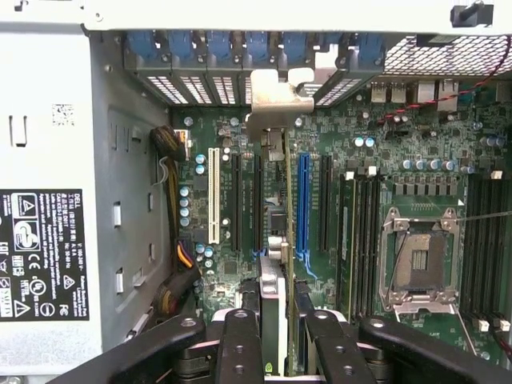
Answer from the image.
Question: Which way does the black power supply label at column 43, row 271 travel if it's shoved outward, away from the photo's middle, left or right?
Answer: Left

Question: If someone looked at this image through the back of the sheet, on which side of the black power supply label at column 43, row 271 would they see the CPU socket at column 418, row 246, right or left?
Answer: Left

